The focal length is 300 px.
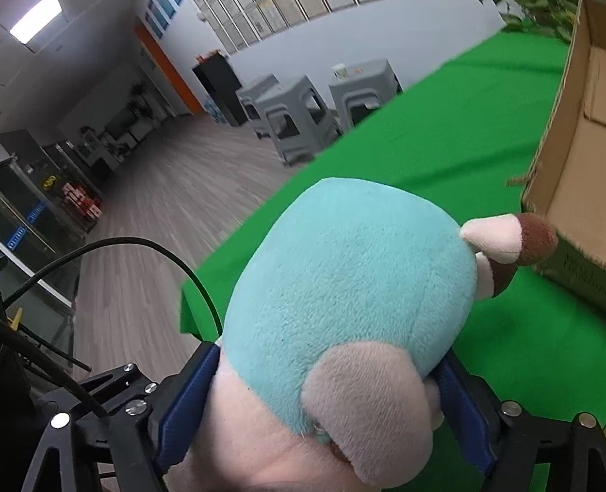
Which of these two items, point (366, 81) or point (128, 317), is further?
point (128, 317)

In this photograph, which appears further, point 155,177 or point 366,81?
point 155,177

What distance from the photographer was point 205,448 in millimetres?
75

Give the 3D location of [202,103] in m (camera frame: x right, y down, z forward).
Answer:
(-1.680, -2.366, 4.335)

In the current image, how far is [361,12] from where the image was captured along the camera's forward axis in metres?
1.402

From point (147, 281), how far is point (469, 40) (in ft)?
8.920

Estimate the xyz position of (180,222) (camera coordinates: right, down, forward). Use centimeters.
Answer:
(-109.4, -21.7, 250.7)

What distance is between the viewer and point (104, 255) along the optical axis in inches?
129.50

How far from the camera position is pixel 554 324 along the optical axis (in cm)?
14.6

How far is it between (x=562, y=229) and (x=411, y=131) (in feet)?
0.808

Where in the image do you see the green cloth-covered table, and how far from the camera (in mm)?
[460, 149], 303 mm

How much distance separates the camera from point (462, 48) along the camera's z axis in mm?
1119

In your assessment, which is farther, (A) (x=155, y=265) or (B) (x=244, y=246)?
(A) (x=155, y=265)

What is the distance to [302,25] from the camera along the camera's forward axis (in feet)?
6.029

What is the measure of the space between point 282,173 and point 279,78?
3.877 feet

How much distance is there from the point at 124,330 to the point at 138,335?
26.5cm

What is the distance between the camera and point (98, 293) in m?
2.658

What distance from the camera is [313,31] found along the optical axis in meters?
1.813
